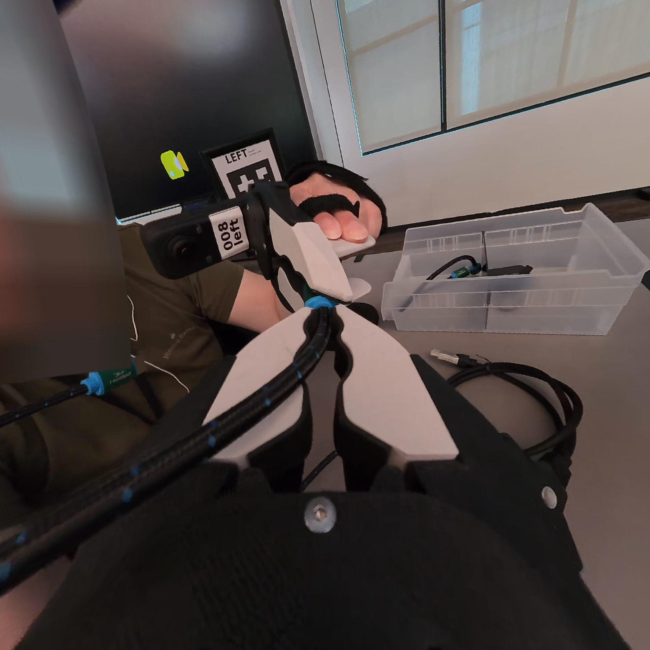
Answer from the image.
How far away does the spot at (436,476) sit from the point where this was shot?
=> ~0.060 m
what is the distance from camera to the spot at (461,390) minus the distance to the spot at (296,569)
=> ~0.300 m
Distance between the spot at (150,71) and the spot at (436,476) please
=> ~1.959 m
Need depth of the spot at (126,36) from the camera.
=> ~1.247 m
